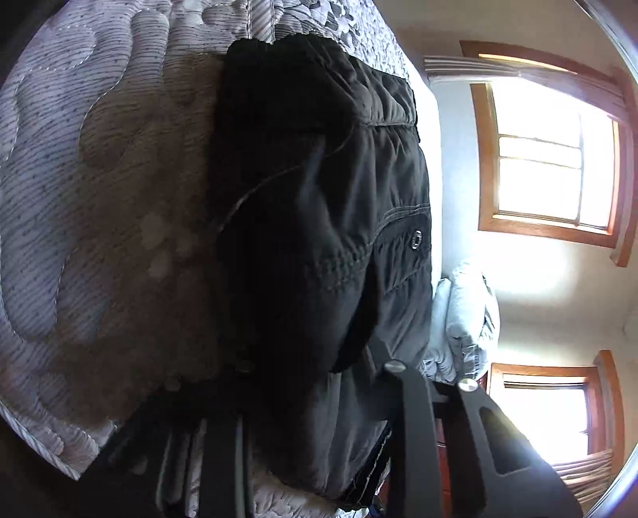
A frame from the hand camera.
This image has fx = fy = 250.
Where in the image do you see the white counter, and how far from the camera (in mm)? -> I can't spot any white counter.
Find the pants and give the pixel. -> (319, 238)
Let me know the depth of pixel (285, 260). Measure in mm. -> Around 83 mm.
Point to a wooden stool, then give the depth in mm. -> I don't see any wooden stool in this image.
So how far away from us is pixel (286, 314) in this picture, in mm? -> It's about 84 mm away.
